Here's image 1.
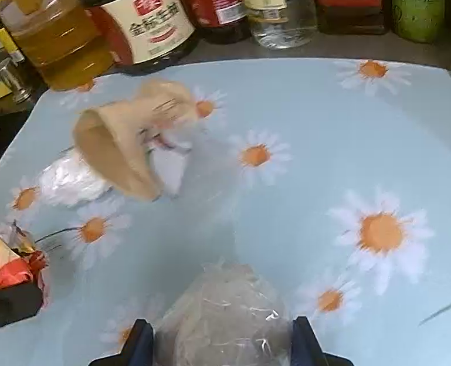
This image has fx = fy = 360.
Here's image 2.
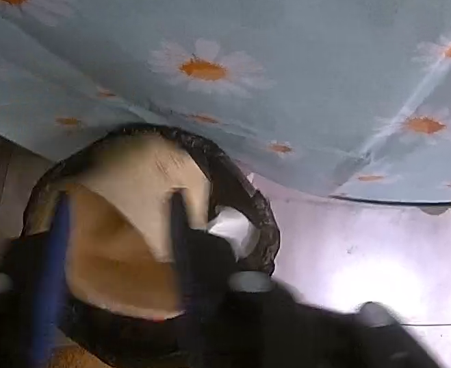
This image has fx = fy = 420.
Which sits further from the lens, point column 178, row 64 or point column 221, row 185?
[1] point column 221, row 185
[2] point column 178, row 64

[1]

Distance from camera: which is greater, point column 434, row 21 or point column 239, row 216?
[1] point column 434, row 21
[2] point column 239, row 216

[2]

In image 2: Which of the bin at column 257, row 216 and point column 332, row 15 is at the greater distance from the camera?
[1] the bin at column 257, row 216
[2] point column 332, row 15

[1]

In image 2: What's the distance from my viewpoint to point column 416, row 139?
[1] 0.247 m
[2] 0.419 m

[1]

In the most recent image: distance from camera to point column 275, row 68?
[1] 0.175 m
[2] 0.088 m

[1]

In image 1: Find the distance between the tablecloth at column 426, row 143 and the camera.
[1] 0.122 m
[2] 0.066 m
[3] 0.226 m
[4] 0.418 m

[3]

